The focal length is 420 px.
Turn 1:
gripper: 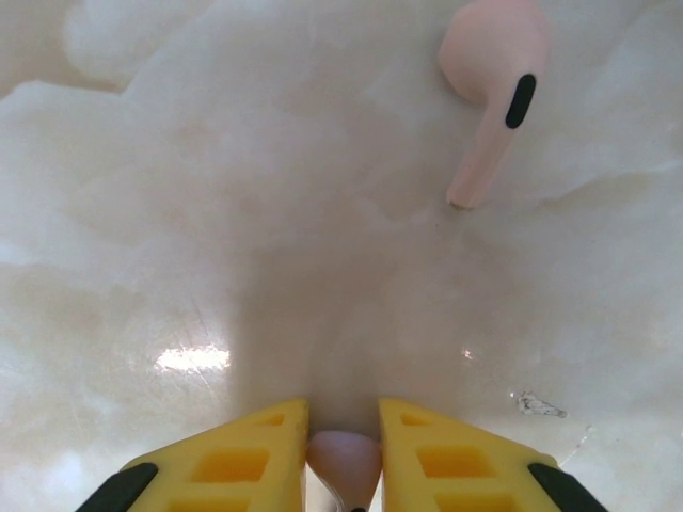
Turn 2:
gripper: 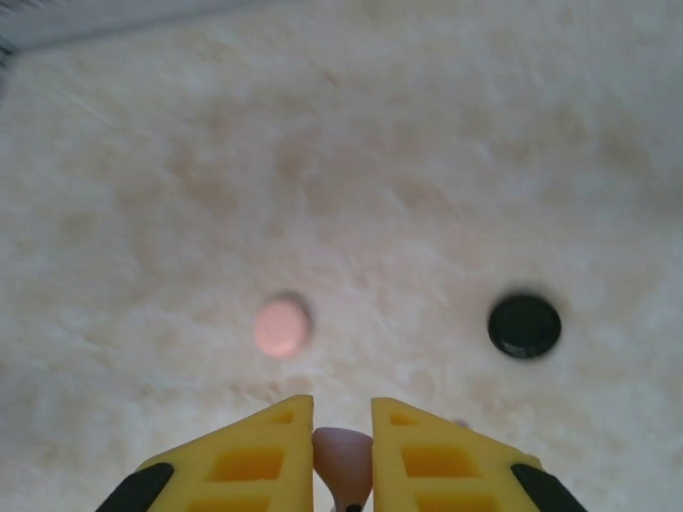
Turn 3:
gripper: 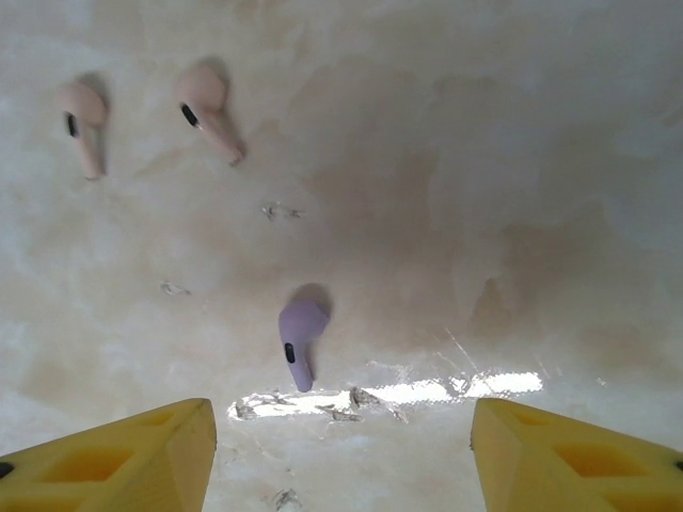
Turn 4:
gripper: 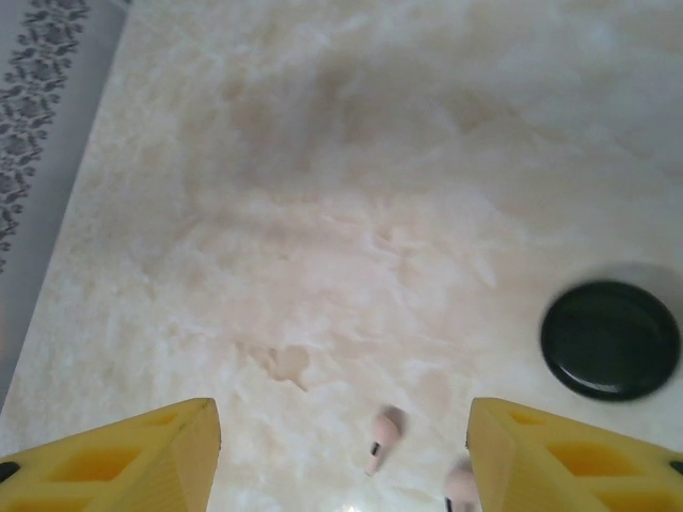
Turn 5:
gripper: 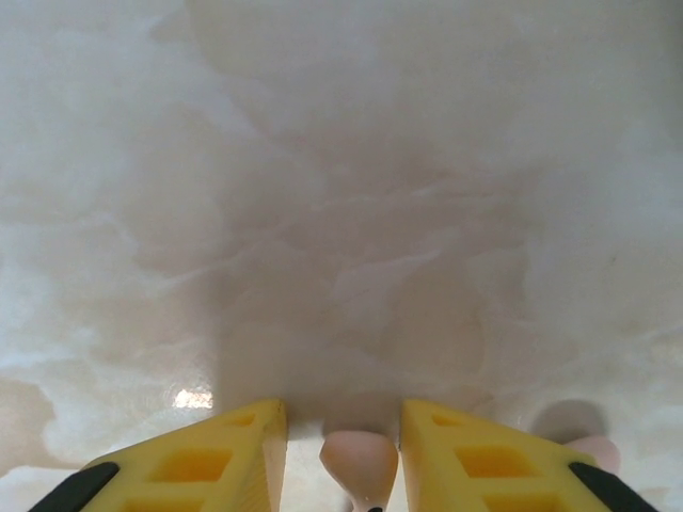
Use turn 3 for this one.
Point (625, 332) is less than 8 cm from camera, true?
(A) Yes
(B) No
(B)
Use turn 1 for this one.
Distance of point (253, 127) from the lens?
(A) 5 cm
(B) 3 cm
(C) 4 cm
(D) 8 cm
(D)
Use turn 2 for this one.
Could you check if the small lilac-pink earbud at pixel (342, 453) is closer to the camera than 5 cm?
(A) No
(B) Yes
(A)
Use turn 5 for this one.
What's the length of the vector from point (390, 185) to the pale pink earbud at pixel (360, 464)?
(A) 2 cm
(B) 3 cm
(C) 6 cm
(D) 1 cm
(C)
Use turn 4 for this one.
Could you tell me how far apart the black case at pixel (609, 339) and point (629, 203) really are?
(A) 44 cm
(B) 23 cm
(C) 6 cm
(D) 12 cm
(C)
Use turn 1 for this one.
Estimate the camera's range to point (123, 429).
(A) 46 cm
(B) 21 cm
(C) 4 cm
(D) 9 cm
(D)
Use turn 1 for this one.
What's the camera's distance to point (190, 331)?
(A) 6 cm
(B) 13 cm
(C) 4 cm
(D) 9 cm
(D)
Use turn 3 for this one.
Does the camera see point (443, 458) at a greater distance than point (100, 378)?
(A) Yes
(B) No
(B)
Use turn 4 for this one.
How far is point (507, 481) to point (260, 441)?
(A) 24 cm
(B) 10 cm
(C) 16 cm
(A)
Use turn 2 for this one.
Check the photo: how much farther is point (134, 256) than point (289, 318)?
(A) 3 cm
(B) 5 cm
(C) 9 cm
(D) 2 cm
(C)
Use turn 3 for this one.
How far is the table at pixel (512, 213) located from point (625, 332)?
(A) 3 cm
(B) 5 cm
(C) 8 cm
(B)
